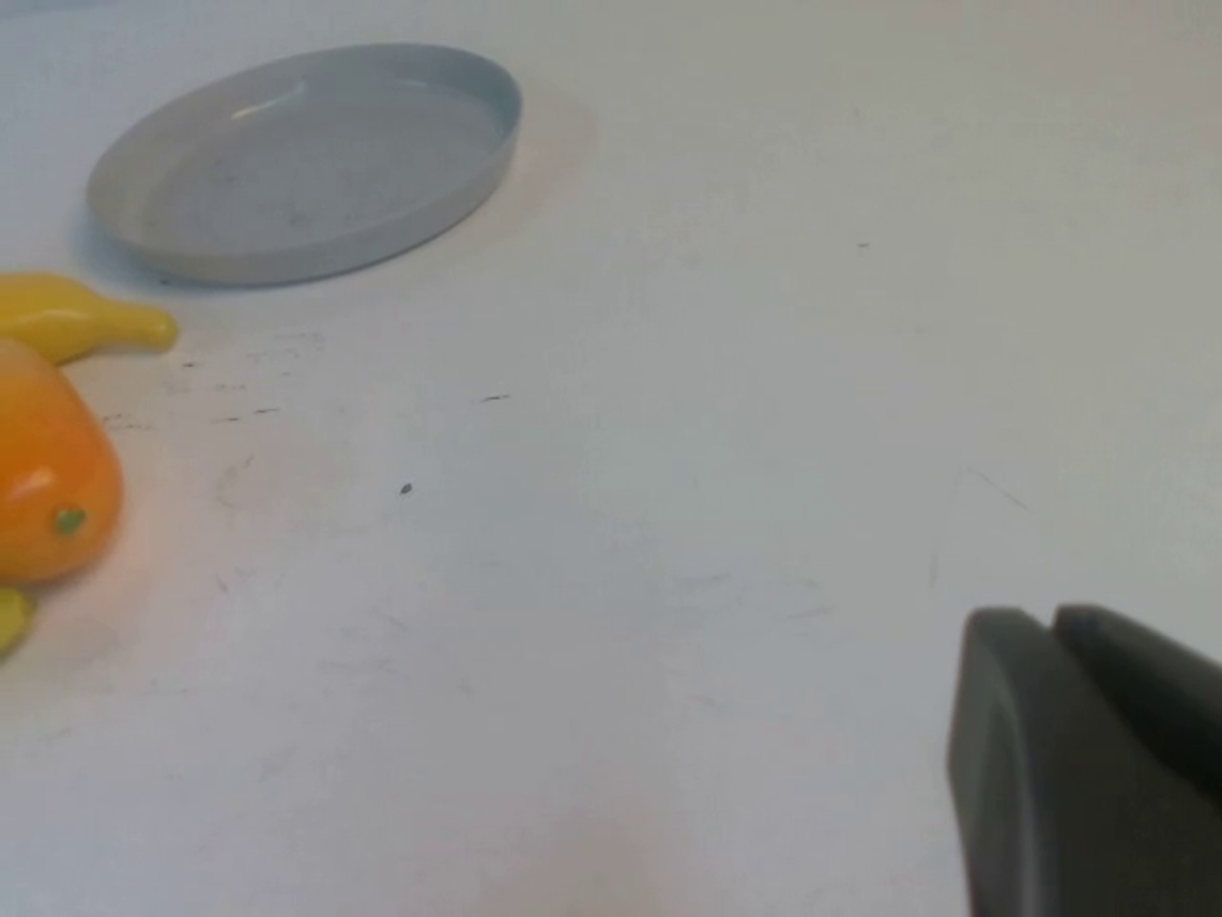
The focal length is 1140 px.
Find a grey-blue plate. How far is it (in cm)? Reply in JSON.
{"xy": [308, 161], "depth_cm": 50.0}
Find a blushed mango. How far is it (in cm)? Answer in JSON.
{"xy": [48, 488], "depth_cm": 29.5}
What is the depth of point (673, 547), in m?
0.310
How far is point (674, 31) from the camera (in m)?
0.571
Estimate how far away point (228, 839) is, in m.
0.256
